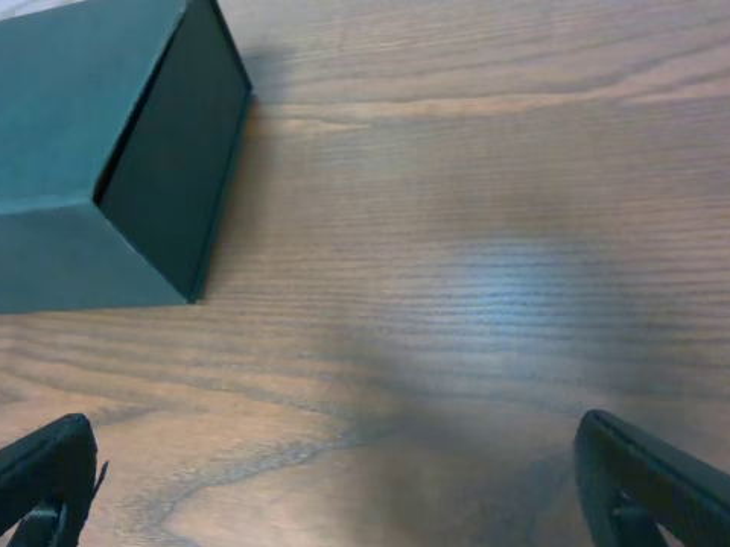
Where along the depth axis is point (x=476, y=88), counting from the camera?
Options: 30.3 cm | 264.6 cm | 128.5 cm | 62.4 cm
-> 30.3 cm
Where along the depth axis is point (x=212, y=126), counting from the camera?
Options: 52.8 cm | 27.8 cm
-> 27.8 cm
Where along the depth axis is point (x=412, y=442), counting from the camera?
Options: 10.1 cm | 74.0 cm | 19.6 cm | 38.1 cm
-> 19.6 cm
Where along the depth axis is point (x=295, y=312), counting from the camera?
Options: 11.1 cm | 23.9 cm | 5.2 cm | 51.2 cm
-> 23.9 cm
Where along the depth axis is point (x=644, y=339), counting from the camera?
Options: 9.7 cm | 20.3 cm
-> 20.3 cm
Where along the depth axis is point (x=262, y=283), counting from the camera?
Options: 54.2 cm | 25.2 cm
-> 25.2 cm
